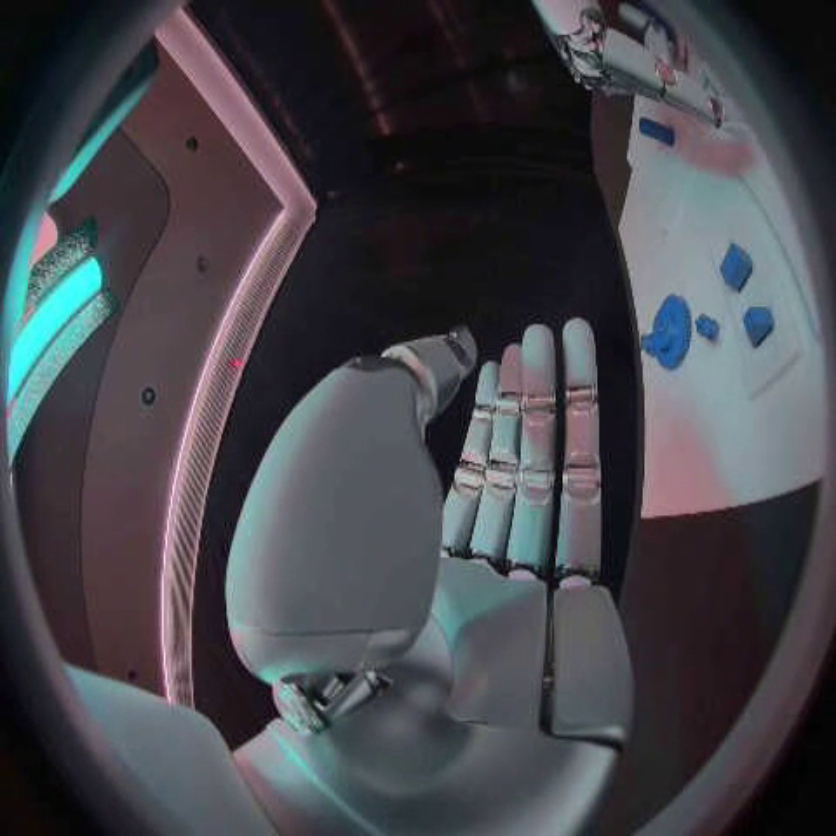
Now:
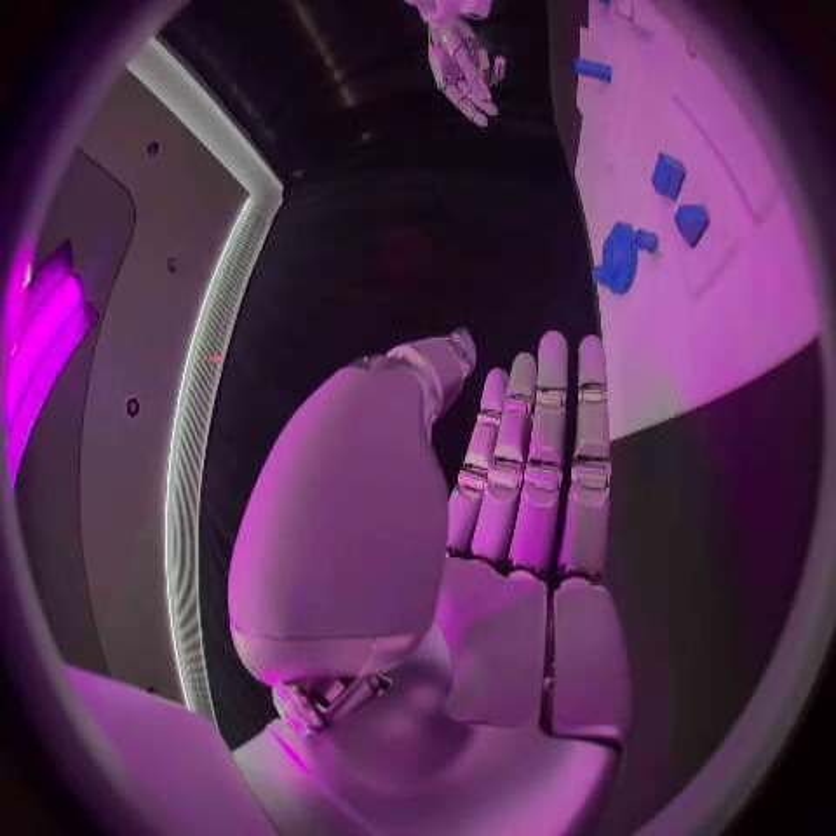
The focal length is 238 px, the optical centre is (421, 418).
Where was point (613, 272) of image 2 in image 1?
[664, 346]
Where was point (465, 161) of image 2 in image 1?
[500, 201]
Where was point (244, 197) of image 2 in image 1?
[278, 210]
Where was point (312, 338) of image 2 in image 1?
[335, 361]
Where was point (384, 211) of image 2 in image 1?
[416, 243]
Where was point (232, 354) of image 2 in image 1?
[253, 361]
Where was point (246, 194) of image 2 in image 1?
[280, 207]
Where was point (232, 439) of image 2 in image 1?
[245, 448]
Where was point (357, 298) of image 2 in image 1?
[384, 328]
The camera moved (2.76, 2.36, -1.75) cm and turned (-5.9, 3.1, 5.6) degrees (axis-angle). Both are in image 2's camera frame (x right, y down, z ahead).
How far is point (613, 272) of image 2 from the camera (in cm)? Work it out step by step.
Match in image 1: (664, 346)
Lens distortion: too large to triangulate
Depth ≈ 17.6 cm
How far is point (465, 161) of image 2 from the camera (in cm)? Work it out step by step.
Match in image 1: (500, 201)
Lens distortion: too large to triangulate
Depth ≈ 84.5 cm
